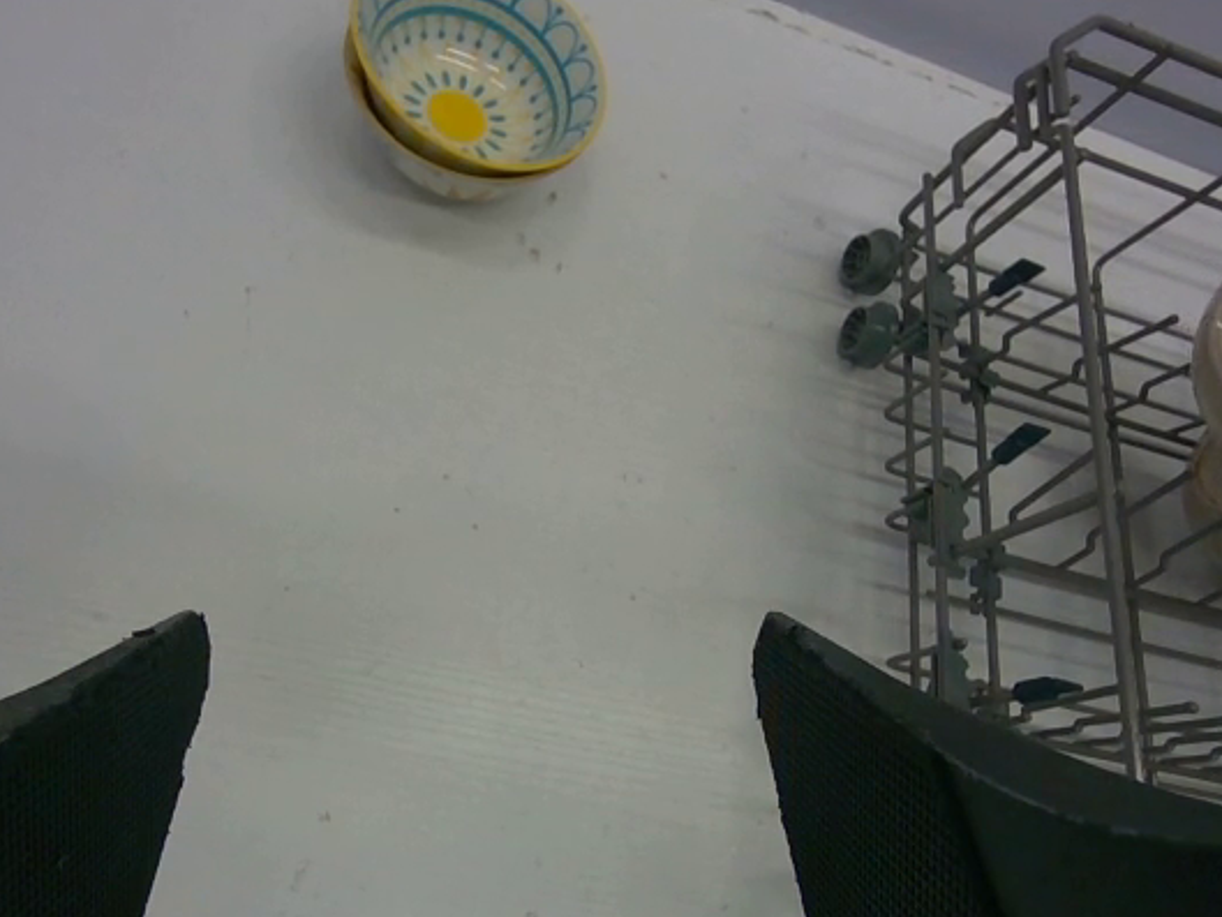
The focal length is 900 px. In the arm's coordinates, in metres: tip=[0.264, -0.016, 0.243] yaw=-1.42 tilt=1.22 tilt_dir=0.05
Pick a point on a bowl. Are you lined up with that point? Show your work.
Bowl: pixel (483, 68)
Where the gripper would land if lowered straight down: (343, 790)
Gap right in the picture ≈ 0.042 m
Gap up in the picture ≈ 0.345 m
Picture right, in the arm's axes = (cos(yaw), sin(yaw)) = (cos(-1.42), sin(-1.42)) = (0.150, -0.989)
Picture up, in the arm's axes = (-sin(yaw), cos(yaw)) = (0.989, 0.150)
Move = gap right × picture right + gap up × picture up = 0.042 × (0.150, -0.989) + 0.345 × (0.989, 0.150) = (0.348, 0.010) m
Target = tip + move = (0.264, -0.016) + (0.348, 0.010) = (0.612, -0.006) m
Length of the move = √(0.348² + 0.010²) = 0.348 m
Lined up (within 0.02 m)? 0.348 ≥ 0.02, so no
